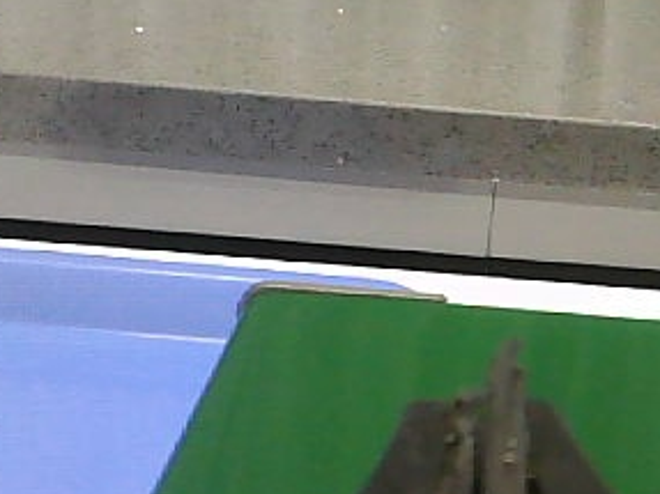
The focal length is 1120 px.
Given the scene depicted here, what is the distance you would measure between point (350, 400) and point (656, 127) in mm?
280

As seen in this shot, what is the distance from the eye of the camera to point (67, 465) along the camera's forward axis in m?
0.452

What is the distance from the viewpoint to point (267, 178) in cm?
62.6

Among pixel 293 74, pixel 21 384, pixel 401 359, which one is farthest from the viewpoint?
pixel 293 74

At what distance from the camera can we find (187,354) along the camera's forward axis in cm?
53.1

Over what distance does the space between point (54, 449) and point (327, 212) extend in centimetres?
22.4

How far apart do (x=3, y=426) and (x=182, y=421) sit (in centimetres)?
6.9

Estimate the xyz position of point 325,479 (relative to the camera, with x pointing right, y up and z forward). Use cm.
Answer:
(-0.1, -6.8, 33.7)

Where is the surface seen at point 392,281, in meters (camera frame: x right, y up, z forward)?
(0.033, -0.019, 0.606)

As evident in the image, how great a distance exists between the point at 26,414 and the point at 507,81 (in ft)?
1.044

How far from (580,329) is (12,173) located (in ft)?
1.160

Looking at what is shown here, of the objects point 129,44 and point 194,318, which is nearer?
point 194,318

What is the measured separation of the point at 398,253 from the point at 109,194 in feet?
0.534

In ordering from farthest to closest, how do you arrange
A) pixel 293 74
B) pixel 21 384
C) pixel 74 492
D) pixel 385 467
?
pixel 293 74 → pixel 21 384 → pixel 74 492 → pixel 385 467

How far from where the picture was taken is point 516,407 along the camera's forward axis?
0.375 feet

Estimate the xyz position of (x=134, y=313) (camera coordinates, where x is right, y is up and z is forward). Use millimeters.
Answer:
(-90, -31, 548)

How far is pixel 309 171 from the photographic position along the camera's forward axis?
616 millimetres

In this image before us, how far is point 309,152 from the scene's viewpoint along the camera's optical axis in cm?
61.0

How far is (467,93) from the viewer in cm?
61.8

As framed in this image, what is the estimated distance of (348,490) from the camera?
0.330 metres

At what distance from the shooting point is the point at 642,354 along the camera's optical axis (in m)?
0.408

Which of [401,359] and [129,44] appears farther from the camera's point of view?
[129,44]

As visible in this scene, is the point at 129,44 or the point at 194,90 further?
the point at 129,44
